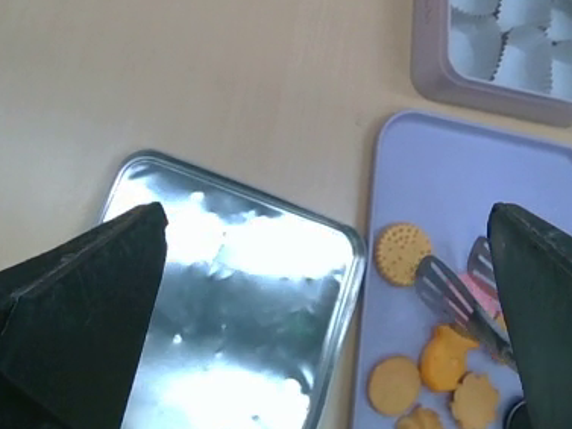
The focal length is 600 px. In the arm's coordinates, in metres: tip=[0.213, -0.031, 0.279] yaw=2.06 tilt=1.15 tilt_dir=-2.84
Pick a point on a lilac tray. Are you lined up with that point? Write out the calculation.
Lilac tray: at (442, 170)
Going straight down, the gripper lands at: (184, 259)
Offset right in the picture ~ 0.201 m
Offset up in the picture ~ 0.073 m
Picture right, in the arm's axes = (cos(yaw), sin(yaw)) = (cos(2.06), sin(2.06)) = (-0.470, 0.883)
Picture up, in the arm's axes = (-sin(yaw), cos(yaw)) = (-0.883, -0.470)
Move = offset right * picture right + offset up * picture up = 0.201 * (-0.470, 0.883) + 0.073 * (-0.883, -0.470) = (-0.159, 0.143) m
Goal = tip + move = (0.213, -0.031) + (-0.159, 0.143) = (0.054, 0.112) m
Length of the move = sqrt((-0.159)**2 + 0.143**2) = 0.214 m
Lined up (within 0.02 m)? 0.214 >= 0.02, so no
